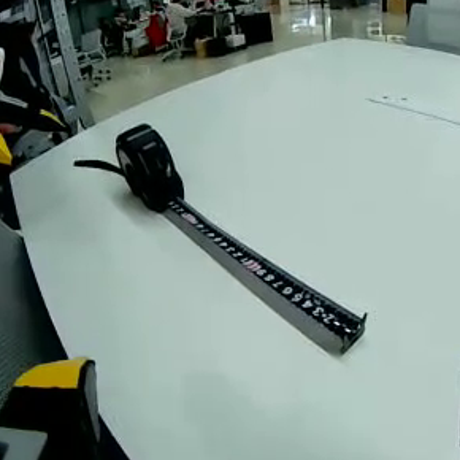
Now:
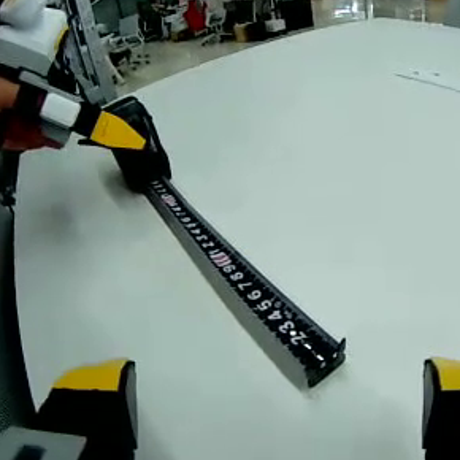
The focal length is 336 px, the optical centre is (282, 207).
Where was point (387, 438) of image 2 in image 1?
[404, 384]
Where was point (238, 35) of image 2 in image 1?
[198, 51]
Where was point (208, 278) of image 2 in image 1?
[244, 282]
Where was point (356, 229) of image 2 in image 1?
[353, 236]
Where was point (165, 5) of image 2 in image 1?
[127, 20]
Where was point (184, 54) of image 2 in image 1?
[145, 70]
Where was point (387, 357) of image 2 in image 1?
[393, 327]
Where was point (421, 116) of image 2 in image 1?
[393, 139]
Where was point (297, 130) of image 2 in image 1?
[289, 154]
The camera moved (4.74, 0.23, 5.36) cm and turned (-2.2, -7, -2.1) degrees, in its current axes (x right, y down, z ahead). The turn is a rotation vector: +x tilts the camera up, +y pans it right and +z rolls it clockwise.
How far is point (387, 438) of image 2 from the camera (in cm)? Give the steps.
In image 1: (404, 384)
Lens distortion: too large to triangulate
Estimated depth ≈ 12.3 cm
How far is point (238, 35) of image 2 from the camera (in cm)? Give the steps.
In image 1: (198, 51)
Lens distortion: too large to triangulate
Estimated depth ≈ 434.4 cm
